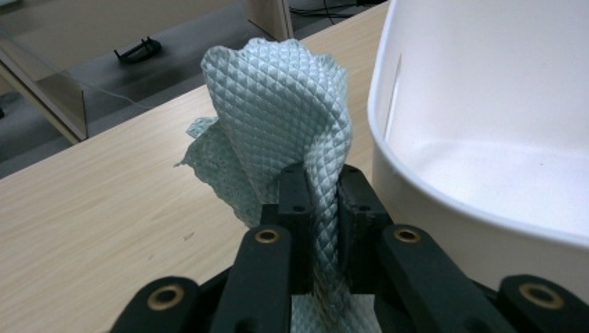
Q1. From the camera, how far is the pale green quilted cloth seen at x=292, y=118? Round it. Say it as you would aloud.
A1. ten centimetres

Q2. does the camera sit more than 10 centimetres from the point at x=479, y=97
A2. yep

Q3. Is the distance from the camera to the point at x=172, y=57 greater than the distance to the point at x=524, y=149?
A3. yep

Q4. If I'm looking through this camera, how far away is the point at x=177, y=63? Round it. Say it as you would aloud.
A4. one hundred eighty-six centimetres

